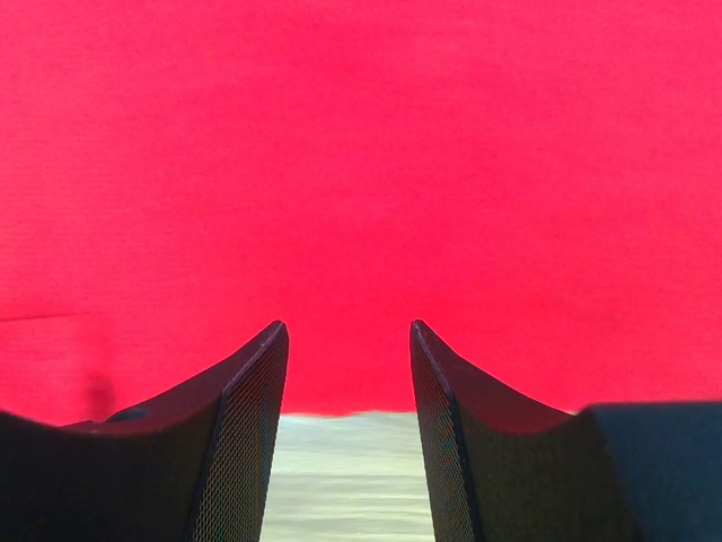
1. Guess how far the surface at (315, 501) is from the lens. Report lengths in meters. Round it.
The surface at (315, 501) is at a depth of 0.24 m.
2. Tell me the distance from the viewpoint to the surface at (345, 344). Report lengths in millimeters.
Seen from the camera, the surface at (345, 344) lies at a depth of 230 mm.
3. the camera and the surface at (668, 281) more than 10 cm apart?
yes
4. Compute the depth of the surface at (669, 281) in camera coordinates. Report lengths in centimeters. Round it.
The surface at (669, 281) sits 20 cm from the camera.
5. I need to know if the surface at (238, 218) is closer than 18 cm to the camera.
no
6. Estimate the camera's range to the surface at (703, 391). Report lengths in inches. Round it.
The range from the camera to the surface at (703, 391) is 8 in.
